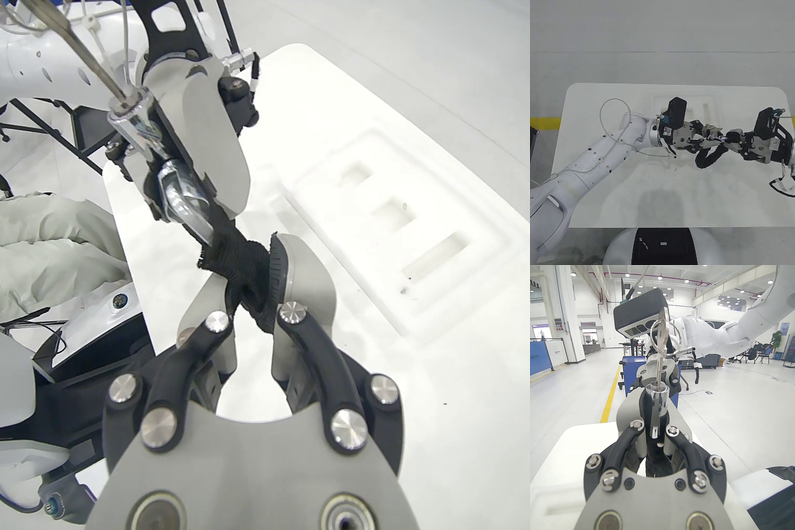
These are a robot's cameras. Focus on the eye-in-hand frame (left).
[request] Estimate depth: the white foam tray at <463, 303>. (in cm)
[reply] It's about 33.4 cm away.
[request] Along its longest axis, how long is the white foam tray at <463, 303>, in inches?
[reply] About 12.3 in, I think.
